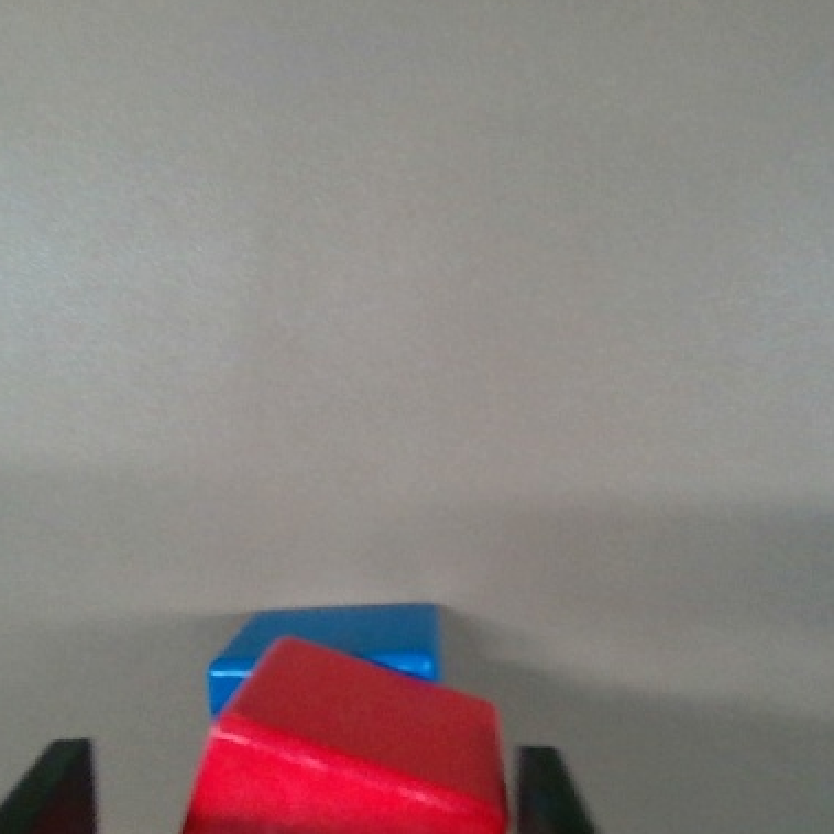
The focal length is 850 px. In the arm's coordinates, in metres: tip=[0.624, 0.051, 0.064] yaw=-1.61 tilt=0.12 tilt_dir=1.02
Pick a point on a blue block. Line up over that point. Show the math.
Blue block: at (390, 634)
Going straight down, the gripper lands at: (312, 777)
Offset right in the image ≈ 0.012 m
Offset up in the image ≈ 0.017 m
Image right, in the arm's axes = (cos(yaw), sin(yaw)) = (cos(-1.61), sin(-1.61)) = (-0.039, -0.999)
Image up, in the arm's axes = (-sin(yaw), cos(yaw)) = (0.999, -0.039)
Move = offset right · image right + offset up · image up = 0.012 · (-0.039, -0.999) + 0.017 · (0.999, -0.039) = (0.017, -0.013) m
Goal = tip + move = (0.624, 0.051) + (0.017, -0.013) = (0.641, 0.038) m
Distance to move = √(0.017² + (-0.013)²) = 0.021 m
Lined up before moving (within 0.02 m)? 0.021 ≥ 0.02, so no
